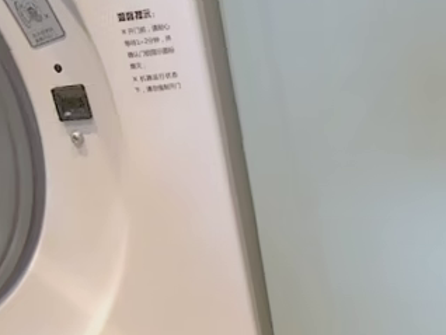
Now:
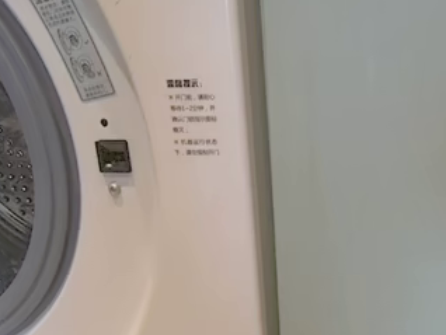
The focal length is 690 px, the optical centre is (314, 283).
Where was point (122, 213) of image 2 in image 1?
[88, 163]
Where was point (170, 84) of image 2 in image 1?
[121, 18]
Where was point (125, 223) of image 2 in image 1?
[92, 173]
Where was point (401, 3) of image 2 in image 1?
out of view
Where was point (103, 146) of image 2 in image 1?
[59, 93]
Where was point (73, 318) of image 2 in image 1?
[52, 279]
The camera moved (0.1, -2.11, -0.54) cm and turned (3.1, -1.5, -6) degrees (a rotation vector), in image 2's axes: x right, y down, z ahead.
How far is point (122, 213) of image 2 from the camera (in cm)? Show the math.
Match in image 1: (88, 163)
Lens distortion: small
Corrected for the turn = (88, 163) rotated by (-3.1, 1.5, 6) degrees = (121, 180)
Shift in y = 180 - 213 = -33 px
Pixels from centre = 180 - 283 = -103 px
Depth = (focal length * move down - pixels from centre * move ahead) / shift = (690 * (-2.11) - (-103) * (-0.54)) / (-33) = (-1455.9 - 55.62) / (-33) = -1511.52 / (-33) = 45.8 cm
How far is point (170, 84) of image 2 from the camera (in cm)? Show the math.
Match in image 1: (121, 18)
Lens distortion: small
Corrected for the turn = (121, 18) rotated by (-3.1, 1.5, 6) degrees = (170, 44)
Shift in y = 44 - 84 = -40 px
Pixels from centre = 44 - 283 = -239 px
Depth = (focal length * move down - pixels from centre * move ahead) / shift = (690 * (-2.11) - (-239) * (-0.54)) / (-40) = (-1455.9 - 129.06) / (-40) = -1584.96 / (-40) = 39.6 cm
